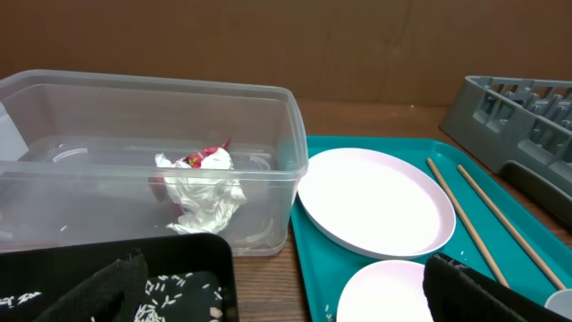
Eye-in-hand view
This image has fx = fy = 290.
| remaining gripper advance to the plate seen at [376, 204] | 227 millimetres |
| jaw tip to the teal tray seen at [331, 264] distance | 205 millimetres |
| required lateral move for the plate seen at [376, 204] | right |
